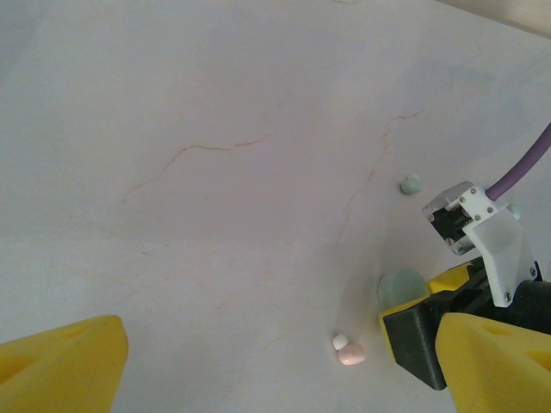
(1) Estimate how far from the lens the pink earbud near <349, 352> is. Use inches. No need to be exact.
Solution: 10
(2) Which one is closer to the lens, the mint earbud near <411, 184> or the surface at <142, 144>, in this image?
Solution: surface at <142, 144>
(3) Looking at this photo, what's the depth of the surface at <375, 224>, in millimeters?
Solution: 326
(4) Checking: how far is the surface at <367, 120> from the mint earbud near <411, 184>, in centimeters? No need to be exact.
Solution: 9
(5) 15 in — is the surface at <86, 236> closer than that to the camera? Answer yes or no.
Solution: Yes
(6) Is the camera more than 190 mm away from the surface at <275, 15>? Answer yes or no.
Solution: Yes
